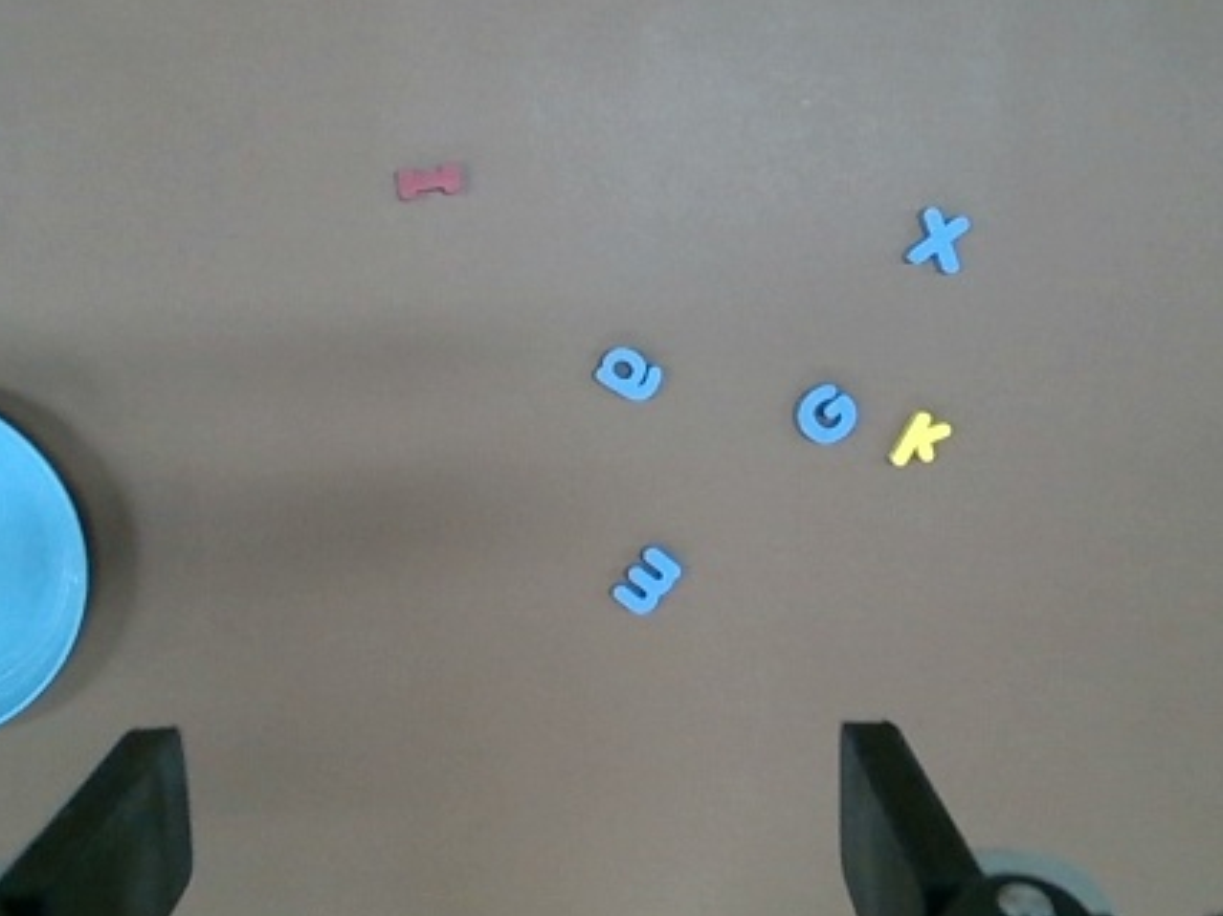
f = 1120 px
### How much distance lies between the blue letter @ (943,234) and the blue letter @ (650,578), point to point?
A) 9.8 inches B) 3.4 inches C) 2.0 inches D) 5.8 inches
A

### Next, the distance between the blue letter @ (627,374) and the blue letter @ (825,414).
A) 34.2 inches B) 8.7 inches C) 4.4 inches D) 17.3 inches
C

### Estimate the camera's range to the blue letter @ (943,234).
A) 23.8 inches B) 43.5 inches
A

